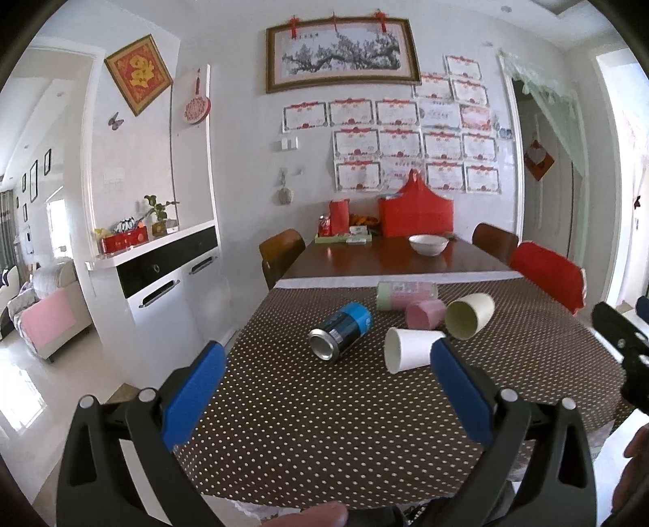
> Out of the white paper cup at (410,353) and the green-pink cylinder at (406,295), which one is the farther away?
the green-pink cylinder
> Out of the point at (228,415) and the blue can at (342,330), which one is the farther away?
the blue can at (342,330)
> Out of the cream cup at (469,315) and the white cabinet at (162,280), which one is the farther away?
the white cabinet
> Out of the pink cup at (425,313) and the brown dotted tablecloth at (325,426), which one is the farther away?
the pink cup
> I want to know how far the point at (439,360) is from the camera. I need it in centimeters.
10.0 centimeters
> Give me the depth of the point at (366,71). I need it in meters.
1.156 meters
